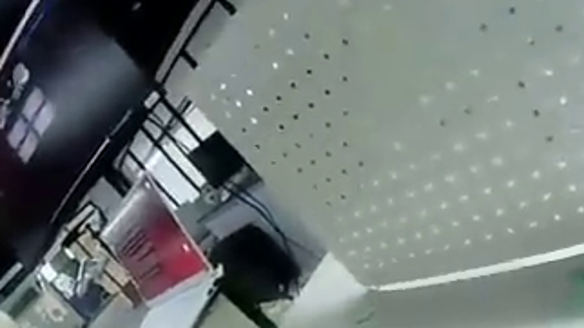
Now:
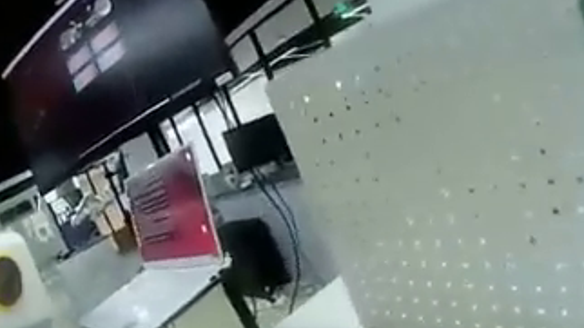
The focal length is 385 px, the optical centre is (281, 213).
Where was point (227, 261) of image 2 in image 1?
[219, 271]
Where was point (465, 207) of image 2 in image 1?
[405, 129]
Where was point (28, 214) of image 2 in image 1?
[36, 301]
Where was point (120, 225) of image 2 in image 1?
[125, 279]
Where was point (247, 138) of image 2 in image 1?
[211, 153]
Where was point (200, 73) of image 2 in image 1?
[129, 103]
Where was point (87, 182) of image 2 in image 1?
[80, 249]
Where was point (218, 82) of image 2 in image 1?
[148, 104]
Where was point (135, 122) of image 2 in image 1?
[87, 171]
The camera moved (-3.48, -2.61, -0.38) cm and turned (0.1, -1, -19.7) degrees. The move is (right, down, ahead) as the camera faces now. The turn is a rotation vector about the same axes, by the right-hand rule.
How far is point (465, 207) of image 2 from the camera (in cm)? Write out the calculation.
In image 1: (405, 129)
Lens distortion: too large to triangulate
Estimated depth ≈ 32.5 cm
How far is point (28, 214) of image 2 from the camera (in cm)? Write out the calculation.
In image 1: (36, 301)
Lens distortion: too large to triangulate
Estimated depth ≈ 477.3 cm
